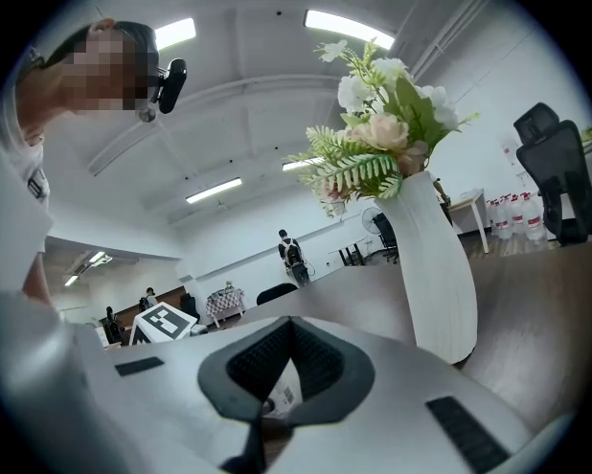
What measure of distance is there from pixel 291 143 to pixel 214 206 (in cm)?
261.2

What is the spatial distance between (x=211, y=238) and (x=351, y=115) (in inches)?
170.32

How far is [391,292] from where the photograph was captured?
0.383 m

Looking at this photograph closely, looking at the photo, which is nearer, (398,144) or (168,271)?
(398,144)

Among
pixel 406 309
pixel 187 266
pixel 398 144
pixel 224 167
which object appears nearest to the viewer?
pixel 398 144

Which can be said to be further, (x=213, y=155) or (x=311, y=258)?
(x=311, y=258)

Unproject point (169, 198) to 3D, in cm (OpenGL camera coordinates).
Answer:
(-284.3, 89.7, -260.6)

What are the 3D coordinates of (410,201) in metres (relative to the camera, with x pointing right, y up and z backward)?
(0.114, 0.037, -0.123)

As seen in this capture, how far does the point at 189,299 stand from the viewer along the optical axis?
3.068 meters

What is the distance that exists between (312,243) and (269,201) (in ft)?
5.744

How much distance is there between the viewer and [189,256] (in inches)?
137.90

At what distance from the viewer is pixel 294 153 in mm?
3320

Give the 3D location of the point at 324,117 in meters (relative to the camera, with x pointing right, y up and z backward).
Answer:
(0.601, 2.543, -2.587)

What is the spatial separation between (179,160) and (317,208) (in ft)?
11.809

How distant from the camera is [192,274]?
11.087 ft

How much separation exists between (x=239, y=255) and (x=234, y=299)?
1179 millimetres

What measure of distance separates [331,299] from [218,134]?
2.952 m

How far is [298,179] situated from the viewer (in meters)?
4.043

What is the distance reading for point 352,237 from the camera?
14.184 ft

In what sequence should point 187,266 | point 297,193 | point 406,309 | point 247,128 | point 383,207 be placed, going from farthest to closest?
point 297,193, point 187,266, point 247,128, point 406,309, point 383,207

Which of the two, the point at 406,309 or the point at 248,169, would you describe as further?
the point at 248,169

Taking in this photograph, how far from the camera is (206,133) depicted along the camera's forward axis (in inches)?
76.04

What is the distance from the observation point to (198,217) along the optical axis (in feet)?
12.091
